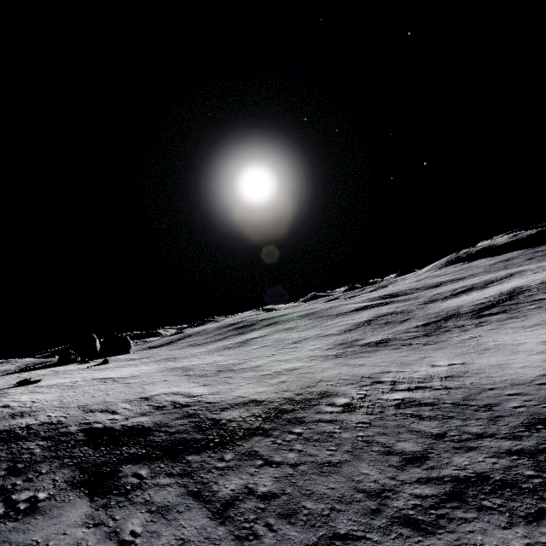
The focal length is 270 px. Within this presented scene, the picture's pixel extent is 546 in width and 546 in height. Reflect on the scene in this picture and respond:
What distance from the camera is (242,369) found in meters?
32.5

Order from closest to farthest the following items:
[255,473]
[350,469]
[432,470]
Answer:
[432,470]
[350,469]
[255,473]

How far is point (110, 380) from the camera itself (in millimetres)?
35094

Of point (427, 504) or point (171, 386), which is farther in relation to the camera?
point (171, 386)

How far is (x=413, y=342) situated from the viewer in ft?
97.1

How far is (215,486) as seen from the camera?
41.3 ft

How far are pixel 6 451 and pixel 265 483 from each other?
1722 cm

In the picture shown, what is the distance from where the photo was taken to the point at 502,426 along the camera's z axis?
12281 millimetres

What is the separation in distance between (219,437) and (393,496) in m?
10.5

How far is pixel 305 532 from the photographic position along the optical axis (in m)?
9.39

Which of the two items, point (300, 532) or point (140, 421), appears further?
point (140, 421)

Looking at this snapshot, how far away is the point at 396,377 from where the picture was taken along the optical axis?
20.7 m

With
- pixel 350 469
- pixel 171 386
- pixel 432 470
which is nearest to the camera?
pixel 432 470

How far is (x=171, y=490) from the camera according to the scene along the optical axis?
12.8 m

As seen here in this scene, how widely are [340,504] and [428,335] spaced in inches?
1017

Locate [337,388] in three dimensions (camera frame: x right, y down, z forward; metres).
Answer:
(4.95, 8.88, 20.97)

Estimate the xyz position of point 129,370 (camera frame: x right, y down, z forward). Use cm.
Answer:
(-2335, 1587, 4434)

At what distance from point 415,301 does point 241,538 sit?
61121 millimetres

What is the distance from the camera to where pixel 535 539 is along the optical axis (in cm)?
756

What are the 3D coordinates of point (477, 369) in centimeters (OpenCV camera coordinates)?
(1393, 660, 1861)

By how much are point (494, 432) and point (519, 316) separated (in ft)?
76.5

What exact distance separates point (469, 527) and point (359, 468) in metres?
4.25

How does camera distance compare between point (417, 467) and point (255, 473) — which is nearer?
point (417, 467)
